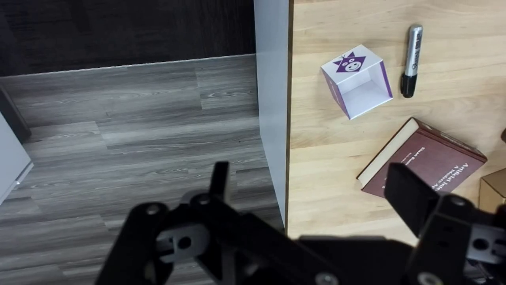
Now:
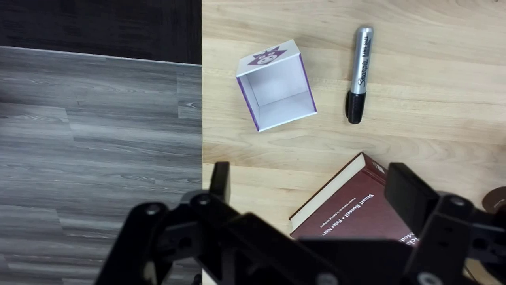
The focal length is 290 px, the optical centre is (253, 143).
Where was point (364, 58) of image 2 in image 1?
[417, 49]
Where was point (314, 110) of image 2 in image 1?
[390, 96]
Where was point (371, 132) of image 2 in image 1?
[418, 100]
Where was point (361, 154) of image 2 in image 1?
[412, 119]
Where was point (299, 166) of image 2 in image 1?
[364, 136]
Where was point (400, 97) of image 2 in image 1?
[440, 70]
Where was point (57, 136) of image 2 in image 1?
[91, 148]
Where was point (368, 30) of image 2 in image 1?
[419, 28]
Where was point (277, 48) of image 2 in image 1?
[353, 54]
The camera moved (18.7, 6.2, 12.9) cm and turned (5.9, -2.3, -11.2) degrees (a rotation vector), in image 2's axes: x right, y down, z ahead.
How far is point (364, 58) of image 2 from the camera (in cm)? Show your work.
In image 1: (417, 49)
Lens distortion: small
Without the rotation = (417, 49) rotated by (-5.9, 2.3, 11.2) degrees = (441, 113)
Disparity in x = 441 - 364 = 77 px
Pixels from centre = 441 - 253 = 188 px
Depth = (focal length * move right - pixels from centre * move ahead) / disparity = (290 * 18.7 - 188 * 12.9) / 77 = (5423 - 2425.2) / 77 = 2997.8 / 77 = 38.9 cm
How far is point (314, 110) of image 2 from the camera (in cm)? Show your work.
In image 1: (390, 96)
Lens distortion: small
Without the rotation = (390, 96) rotated by (-5.9, 2.3, 11.2) degrees = (407, 154)
Disparity in x = 407 - 314 = 93 px
Pixels from centre = 407 - 253 = 154 px
Depth = (focal length * move right - pixels from centre * move ahead) / disparity = (290 * 18.7 - 154 * 12.9) / 93 = (5423 - 1986.6) / 93 = 3436.4 / 93 = 37.0 cm
